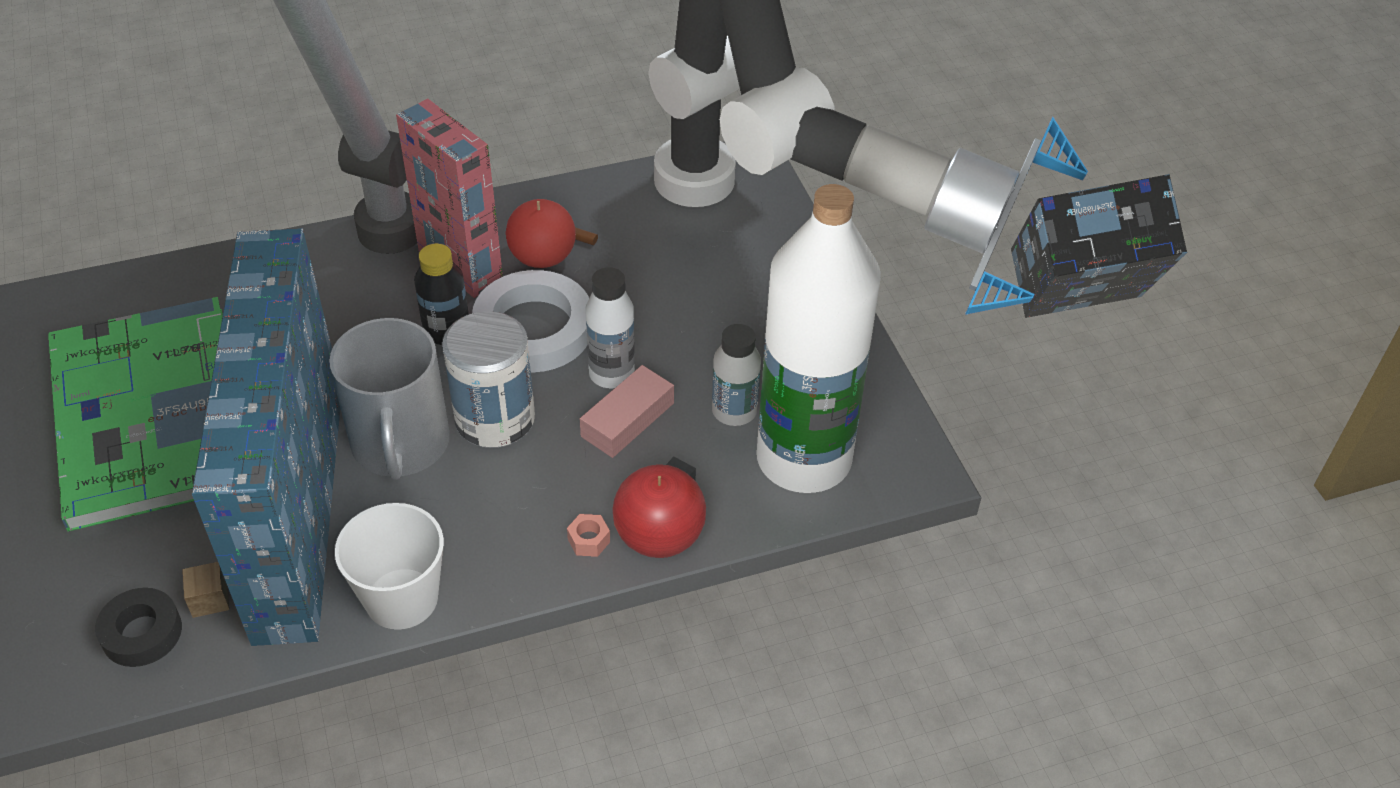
1. Estimate how far from the lens the box at column 451, row 191 is. No need to be exact.
About 1.4 m.
2. Estimate how far from the lens the spot at column 1229, row 660 is. No need to be exact.
About 2.0 m.
3. Estimate how far from the lens the book at column 131, row 410 is. No need to be exact.
About 1.4 m.
